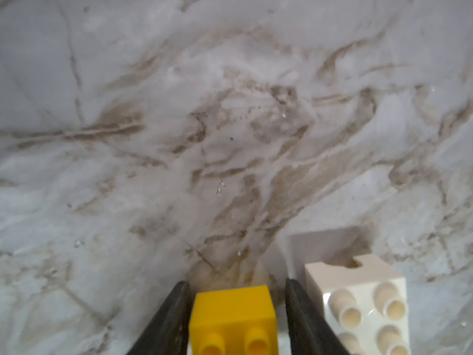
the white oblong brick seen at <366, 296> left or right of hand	right
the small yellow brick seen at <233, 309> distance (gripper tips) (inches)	0.4
